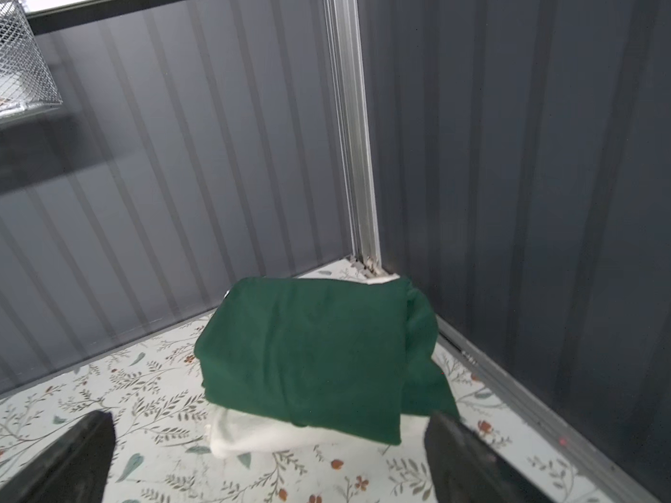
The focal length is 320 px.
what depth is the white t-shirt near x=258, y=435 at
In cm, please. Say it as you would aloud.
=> thirty-two centimetres
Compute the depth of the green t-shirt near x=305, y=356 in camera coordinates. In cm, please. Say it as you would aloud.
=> thirty-three centimetres
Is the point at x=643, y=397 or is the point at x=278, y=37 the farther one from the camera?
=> the point at x=278, y=37
